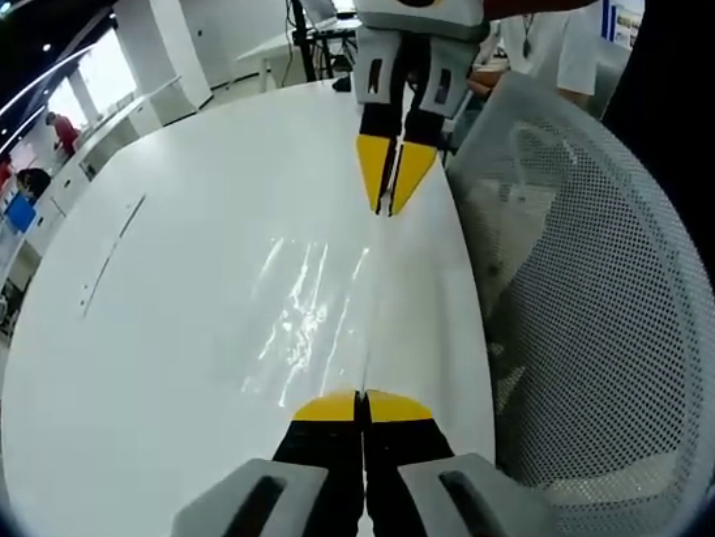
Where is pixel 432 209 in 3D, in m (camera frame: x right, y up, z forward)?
(0.087, 0.068, 0.308)

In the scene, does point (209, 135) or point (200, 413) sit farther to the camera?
point (209, 135)

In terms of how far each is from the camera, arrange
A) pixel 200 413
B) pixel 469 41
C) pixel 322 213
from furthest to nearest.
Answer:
pixel 322 213, pixel 200 413, pixel 469 41

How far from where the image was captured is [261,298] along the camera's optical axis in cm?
26.9

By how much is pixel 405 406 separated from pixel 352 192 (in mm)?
288

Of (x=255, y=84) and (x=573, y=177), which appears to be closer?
(x=573, y=177)

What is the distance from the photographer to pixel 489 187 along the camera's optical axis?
271 mm

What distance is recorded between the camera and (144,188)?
46.3 centimetres

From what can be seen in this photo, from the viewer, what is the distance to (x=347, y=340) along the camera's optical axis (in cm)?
23.4

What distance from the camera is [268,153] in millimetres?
432

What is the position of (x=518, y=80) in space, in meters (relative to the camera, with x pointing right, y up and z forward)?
(0.174, 0.199, 0.207)

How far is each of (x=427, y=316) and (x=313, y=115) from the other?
1.527 feet

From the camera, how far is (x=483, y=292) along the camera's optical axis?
0.254m

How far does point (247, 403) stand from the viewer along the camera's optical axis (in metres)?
0.209

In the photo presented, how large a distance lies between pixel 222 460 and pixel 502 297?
0.294 meters

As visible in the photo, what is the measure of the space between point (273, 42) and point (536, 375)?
2.681 metres

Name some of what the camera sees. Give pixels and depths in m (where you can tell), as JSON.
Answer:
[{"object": "clear plastic zip bag", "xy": [309, 307]}, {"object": "white table", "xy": [192, 325], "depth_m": 0.259}]

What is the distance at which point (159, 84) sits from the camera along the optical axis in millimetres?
2656
